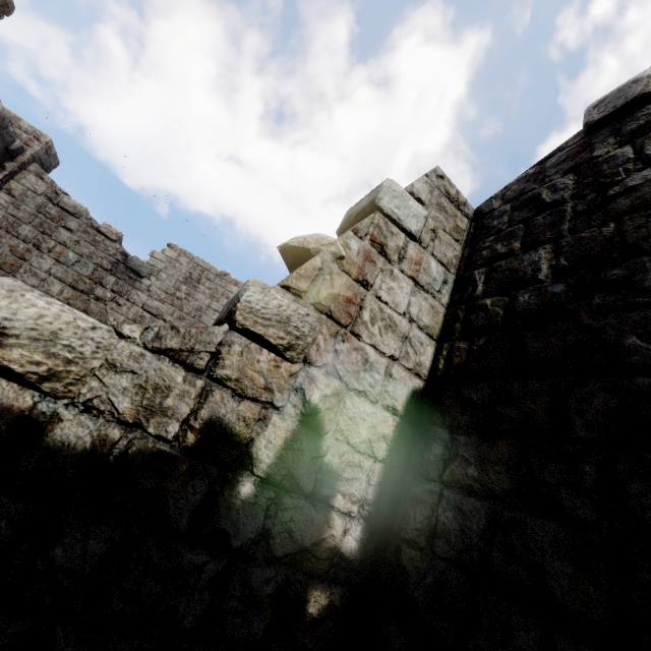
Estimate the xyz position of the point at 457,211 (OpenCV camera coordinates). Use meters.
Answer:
(1.72, -1.50, 4.26)

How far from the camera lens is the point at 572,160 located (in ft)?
11.3

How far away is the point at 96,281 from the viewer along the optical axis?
32.6 feet

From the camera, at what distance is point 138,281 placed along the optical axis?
10547 millimetres

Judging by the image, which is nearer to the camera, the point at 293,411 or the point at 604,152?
the point at 293,411

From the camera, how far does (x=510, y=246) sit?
138 inches

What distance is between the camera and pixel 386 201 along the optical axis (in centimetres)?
352

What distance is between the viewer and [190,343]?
2.28 meters

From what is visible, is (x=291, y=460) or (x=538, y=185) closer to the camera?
(x=291, y=460)

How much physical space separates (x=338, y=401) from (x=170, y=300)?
14851 millimetres

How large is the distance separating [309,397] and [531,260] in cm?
249

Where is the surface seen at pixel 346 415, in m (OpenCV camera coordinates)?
(0.18, 0.78, 2.83)

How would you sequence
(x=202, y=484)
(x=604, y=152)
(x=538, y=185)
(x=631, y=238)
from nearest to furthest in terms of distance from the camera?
(x=202, y=484) → (x=631, y=238) → (x=604, y=152) → (x=538, y=185)

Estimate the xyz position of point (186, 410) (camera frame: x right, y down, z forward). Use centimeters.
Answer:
(-93, 57, 219)

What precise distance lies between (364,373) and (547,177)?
9.96ft

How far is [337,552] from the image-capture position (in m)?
2.56

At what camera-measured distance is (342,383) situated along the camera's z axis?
9.40 ft

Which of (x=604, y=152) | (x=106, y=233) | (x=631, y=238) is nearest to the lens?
(x=631, y=238)

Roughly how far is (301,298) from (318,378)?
2.30 feet

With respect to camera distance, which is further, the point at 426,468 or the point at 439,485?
the point at 426,468

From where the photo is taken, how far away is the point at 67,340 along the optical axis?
1889 mm

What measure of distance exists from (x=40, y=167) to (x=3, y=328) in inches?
459

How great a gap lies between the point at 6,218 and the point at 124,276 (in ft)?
10.5
